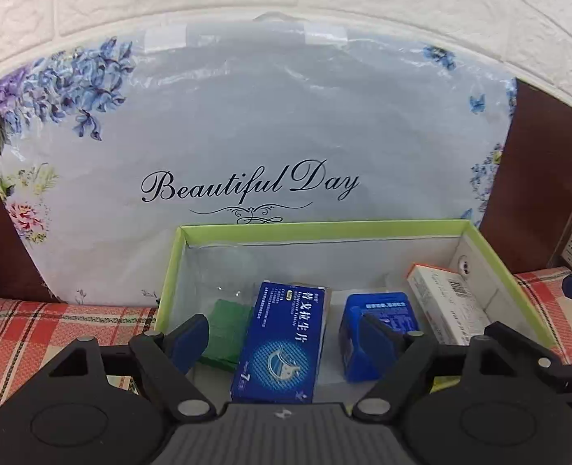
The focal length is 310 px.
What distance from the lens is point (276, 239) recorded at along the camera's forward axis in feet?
0.841

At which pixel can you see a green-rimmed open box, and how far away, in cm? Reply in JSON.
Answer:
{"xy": [320, 229], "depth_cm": 25.5}

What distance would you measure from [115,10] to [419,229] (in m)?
0.317

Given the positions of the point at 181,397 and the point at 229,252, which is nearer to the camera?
the point at 181,397

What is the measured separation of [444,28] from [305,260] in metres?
0.242

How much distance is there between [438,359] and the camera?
8.6cm

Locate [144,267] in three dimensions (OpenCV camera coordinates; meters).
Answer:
(-0.133, 0.032, 0.264)

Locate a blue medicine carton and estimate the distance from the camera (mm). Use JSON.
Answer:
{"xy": [283, 344], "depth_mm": 211}

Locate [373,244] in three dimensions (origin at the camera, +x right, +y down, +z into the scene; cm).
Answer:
(7.9, 1.1, 26.8)

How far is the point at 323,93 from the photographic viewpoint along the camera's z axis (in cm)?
19.5

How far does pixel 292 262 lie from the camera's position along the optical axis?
0.271 meters

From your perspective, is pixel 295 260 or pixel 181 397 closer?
pixel 181 397

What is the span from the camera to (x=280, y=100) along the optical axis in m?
0.195

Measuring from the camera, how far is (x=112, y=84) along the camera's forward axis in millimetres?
168

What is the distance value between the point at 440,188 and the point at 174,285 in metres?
0.236

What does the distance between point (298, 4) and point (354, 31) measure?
4.5 cm

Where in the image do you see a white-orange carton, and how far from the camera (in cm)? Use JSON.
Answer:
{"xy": [448, 307], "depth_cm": 22.4}

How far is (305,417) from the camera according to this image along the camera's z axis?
56 millimetres

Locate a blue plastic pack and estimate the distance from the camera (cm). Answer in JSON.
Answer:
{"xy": [355, 360], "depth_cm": 20.8}

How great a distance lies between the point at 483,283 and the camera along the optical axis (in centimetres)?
24.1

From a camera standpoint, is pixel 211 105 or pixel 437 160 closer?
pixel 211 105
